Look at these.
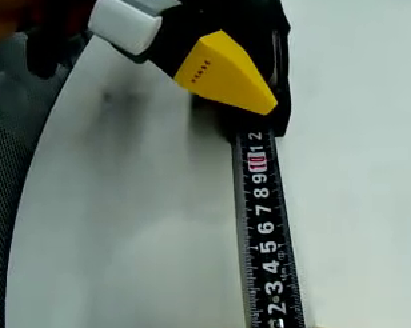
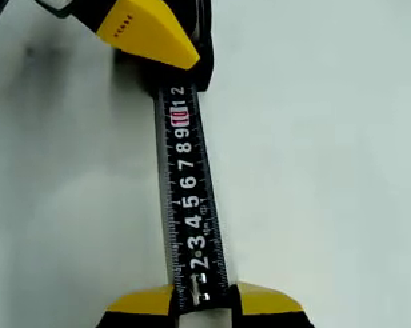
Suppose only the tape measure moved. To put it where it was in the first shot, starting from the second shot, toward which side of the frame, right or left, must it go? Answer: Right
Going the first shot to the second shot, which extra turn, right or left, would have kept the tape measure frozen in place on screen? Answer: Left
